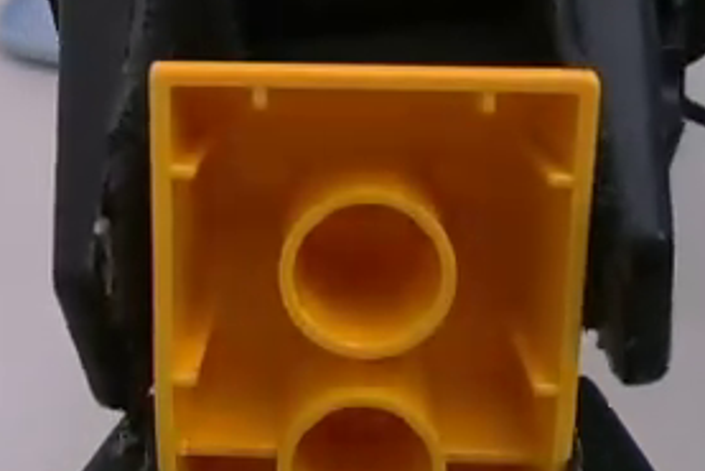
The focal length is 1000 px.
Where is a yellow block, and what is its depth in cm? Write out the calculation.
Location: (370, 232)
Edges: (156, 376), (576, 376)
Size in pixels = 576 - 156 = 420 px
Physical size ≈ 3.2 cm
Depth = focal length × physical size / size in pixels = 1000 × 3.2 / 420 = 7.6 cm
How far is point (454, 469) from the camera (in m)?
0.08
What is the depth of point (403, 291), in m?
0.08
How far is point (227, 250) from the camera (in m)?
0.08
